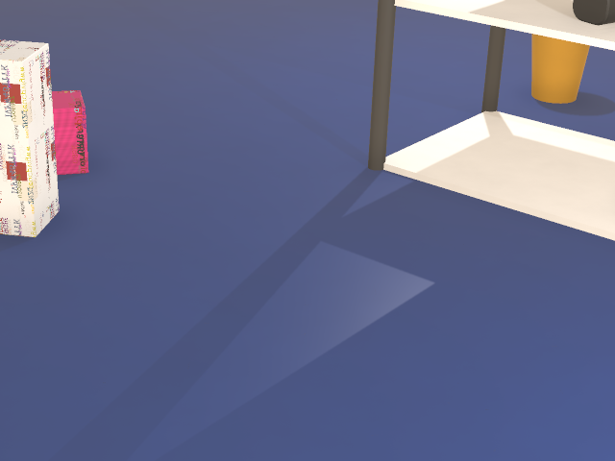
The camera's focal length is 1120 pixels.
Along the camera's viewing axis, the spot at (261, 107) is one hundred forty-three centimetres out.
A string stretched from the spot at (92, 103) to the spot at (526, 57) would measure sixty-six centimetres.
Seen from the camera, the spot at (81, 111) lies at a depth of one hundred seventeen centimetres.
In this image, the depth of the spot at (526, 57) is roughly one hundred sixty-eight centimetres.
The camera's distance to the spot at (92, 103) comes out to one hundred forty-two centimetres.
